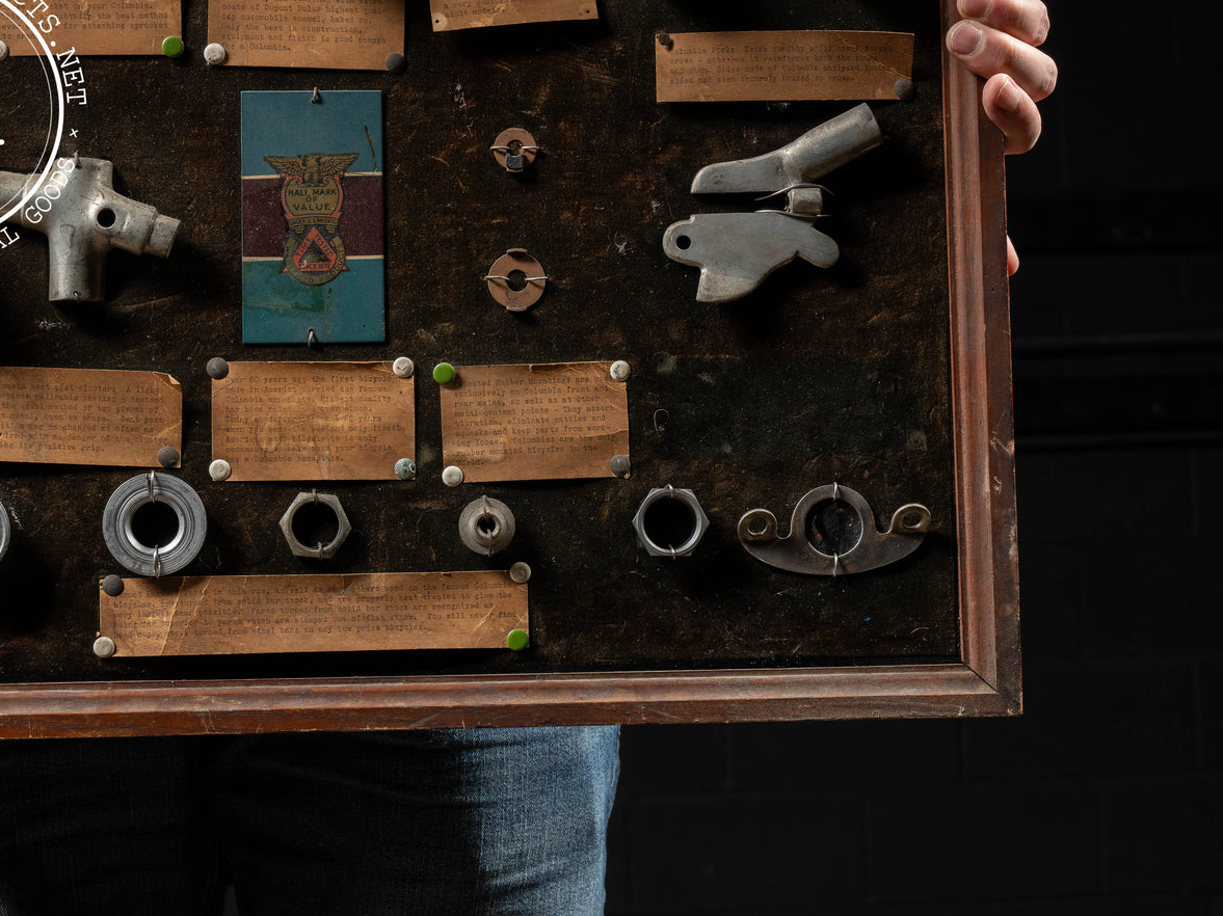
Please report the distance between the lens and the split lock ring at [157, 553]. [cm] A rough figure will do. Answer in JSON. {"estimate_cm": 75}
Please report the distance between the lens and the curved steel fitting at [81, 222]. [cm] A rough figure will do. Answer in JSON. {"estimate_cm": 74}
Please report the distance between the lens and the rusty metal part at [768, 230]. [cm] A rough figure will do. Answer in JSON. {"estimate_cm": 76}
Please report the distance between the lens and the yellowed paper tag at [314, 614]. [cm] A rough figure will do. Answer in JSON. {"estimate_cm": 76}
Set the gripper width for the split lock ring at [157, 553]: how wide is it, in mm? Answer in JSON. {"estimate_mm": 45}
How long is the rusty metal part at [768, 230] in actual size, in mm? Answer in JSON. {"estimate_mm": 104}
